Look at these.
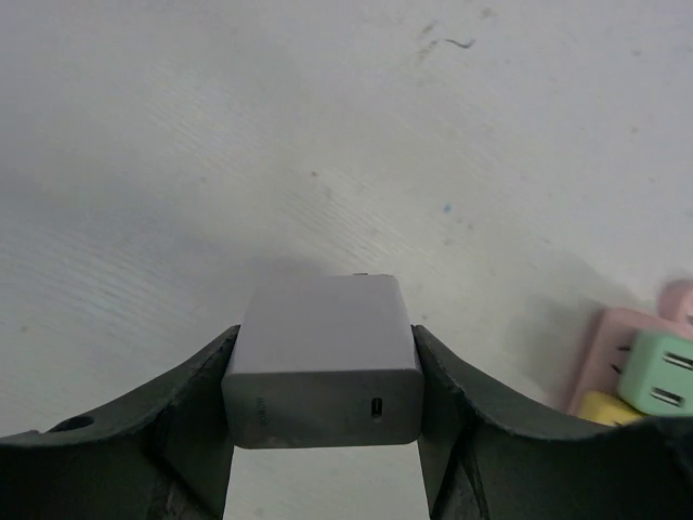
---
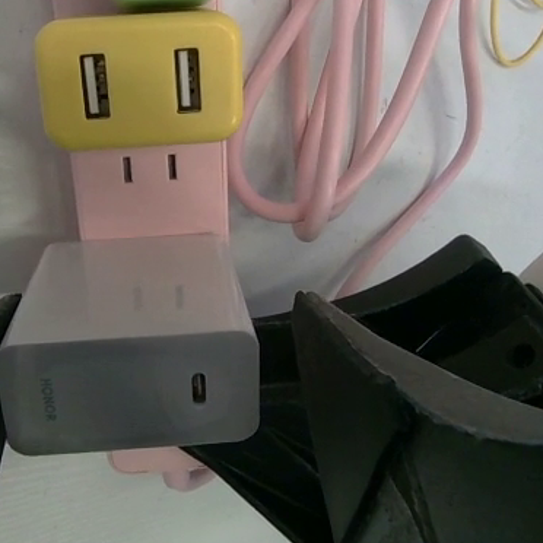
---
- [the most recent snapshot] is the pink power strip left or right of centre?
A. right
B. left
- B
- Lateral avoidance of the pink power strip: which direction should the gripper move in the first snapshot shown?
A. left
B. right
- A
